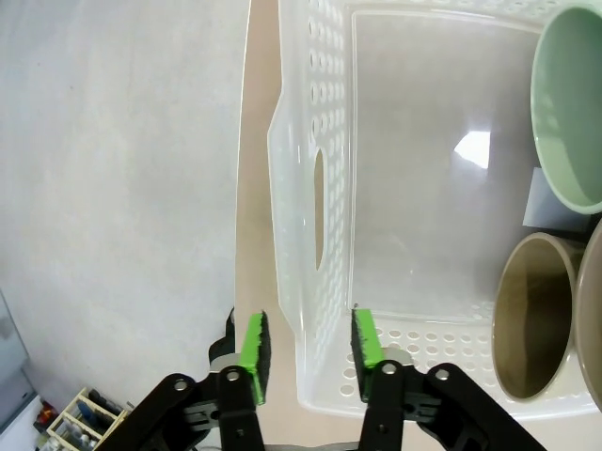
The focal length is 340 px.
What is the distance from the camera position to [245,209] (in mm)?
213

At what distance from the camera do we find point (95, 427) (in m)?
2.39

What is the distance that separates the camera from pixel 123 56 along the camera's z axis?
113.3 centimetres

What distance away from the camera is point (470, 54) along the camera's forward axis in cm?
14.1

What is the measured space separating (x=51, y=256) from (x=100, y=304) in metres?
0.47

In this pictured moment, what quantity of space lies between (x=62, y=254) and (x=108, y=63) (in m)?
1.19

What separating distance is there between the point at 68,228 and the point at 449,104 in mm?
2004

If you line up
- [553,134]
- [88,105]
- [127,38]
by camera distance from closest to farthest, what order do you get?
1. [553,134]
2. [127,38]
3. [88,105]

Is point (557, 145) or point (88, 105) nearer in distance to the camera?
point (557, 145)

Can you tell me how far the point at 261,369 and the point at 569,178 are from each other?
0.18m

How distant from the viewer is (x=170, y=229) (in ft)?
4.60

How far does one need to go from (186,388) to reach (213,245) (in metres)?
1.32

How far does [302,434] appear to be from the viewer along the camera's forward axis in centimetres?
30.3

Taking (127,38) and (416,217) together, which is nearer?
(416,217)

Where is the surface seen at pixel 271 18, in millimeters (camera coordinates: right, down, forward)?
(-16, -115, 159)

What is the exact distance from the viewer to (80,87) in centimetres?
124.2

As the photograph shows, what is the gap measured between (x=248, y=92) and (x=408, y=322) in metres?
0.18

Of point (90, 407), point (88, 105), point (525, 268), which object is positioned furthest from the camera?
point (90, 407)

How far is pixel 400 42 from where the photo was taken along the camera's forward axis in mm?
149

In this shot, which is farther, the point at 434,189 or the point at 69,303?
the point at 69,303

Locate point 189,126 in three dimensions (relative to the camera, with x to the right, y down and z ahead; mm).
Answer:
(-411, -388, 1182)

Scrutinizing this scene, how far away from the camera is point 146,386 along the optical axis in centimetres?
207.1

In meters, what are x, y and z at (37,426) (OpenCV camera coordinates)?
(-3.323, 2.473, 2.819)
